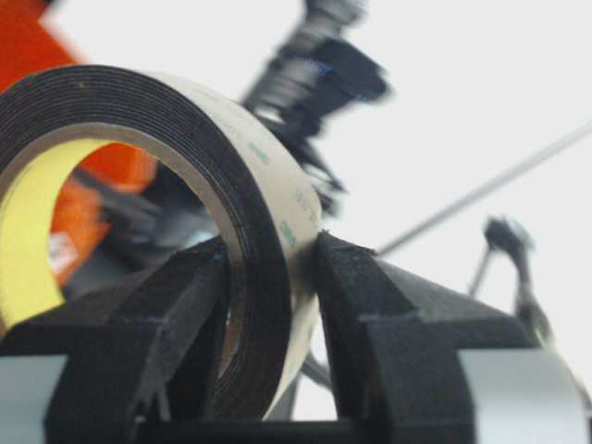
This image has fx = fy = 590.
How much distance separates the camera from point [440, 207]? [cm] Roughly is fine.
Answer: Approx. 108 cm
What distance separates point [362, 128] from point [408, 178]? [cm] Roughly is fine.
Answer: Approx. 12 cm
Measure how far point [127, 25] and point [198, 42] are from each other. [cm] Roughly is fine.
Answer: Approx. 14 cm
does the camera sit more than 50 cm from point [127, 25]
Answer: Yes
At what distance from the camera does point [362, 128] appear? [cm] Roughly is fine.
Answer: Approx. 106 cm
